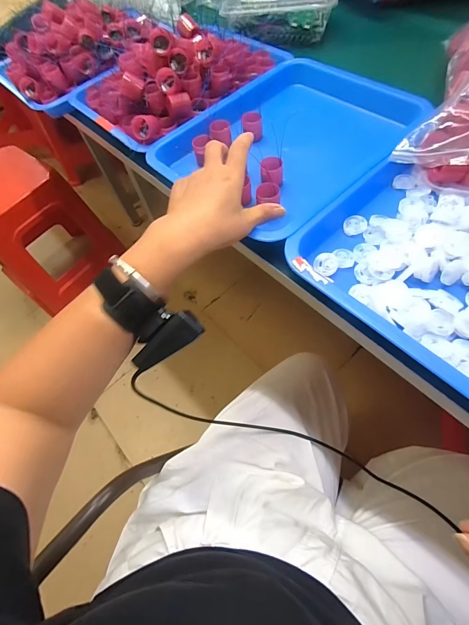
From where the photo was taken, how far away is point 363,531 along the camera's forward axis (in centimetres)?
43.8

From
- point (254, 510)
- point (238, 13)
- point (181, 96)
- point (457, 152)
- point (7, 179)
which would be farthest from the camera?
point (7, 179)

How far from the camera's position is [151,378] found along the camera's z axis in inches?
41.83

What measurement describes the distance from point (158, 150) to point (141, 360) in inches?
12.44

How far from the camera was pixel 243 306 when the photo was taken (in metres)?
1.22

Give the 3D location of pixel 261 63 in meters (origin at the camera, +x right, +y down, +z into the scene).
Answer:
(0.048, -0.437, 0.557)

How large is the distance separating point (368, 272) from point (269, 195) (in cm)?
14.8

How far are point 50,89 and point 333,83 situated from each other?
0.51 m

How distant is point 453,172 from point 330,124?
0.20 meters

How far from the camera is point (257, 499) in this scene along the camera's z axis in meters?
0.42

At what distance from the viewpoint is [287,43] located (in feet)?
2.01

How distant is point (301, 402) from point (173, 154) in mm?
435

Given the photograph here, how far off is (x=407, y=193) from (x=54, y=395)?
434 millimetres

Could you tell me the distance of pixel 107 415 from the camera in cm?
107.0

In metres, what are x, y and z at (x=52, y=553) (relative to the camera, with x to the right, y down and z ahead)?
(-0.202, 0.268, 0.353)

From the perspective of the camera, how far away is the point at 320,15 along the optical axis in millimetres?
577

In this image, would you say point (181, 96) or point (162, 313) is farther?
point (181, 96)

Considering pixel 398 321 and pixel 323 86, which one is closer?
pixel 398 321

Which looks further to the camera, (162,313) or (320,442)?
(320,442)

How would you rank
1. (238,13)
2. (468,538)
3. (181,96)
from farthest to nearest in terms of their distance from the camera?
1. (238,13)
2. (181,96)
3. (468,538)

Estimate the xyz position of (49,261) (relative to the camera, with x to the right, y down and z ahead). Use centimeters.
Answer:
(-88.9, -24.8, 152.7)

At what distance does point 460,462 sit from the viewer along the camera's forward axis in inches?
19.46

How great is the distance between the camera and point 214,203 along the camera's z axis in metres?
0.30
